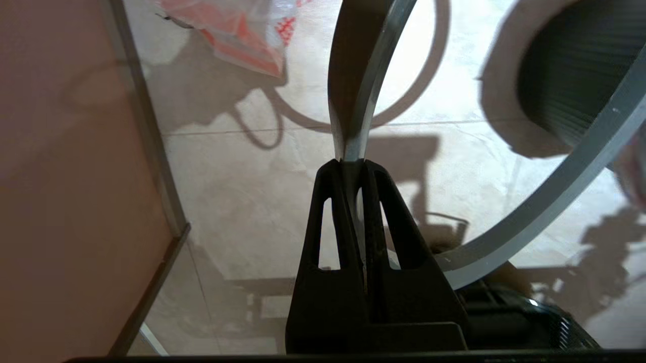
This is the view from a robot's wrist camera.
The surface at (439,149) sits 0.57 meters from the camera.
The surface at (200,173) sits 0.56 meters from the camera.
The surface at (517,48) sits 0.50 meters from the camera.
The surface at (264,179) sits 0.58 meters from the camera.
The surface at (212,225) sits 0.62 meters from the camera.
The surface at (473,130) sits 0.56 meters from the camera.
